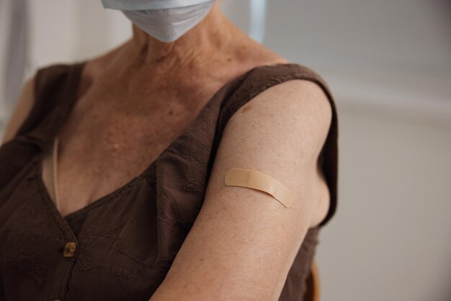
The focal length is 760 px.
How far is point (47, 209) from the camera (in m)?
0.914
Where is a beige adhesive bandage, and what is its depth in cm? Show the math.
Location: (259, 183)
Endpoints: (228, 172), (292, 196)
Span in pixels = √((292 - 228)² + (196 - 172)²) = 68 px
True span ≈ 7.0 cm
Distance from the camera = focal length × true span / span in pixels = 760 × 7.0 / 68 = 78.2 cm
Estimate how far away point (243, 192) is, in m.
0.778
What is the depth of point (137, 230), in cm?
83.7
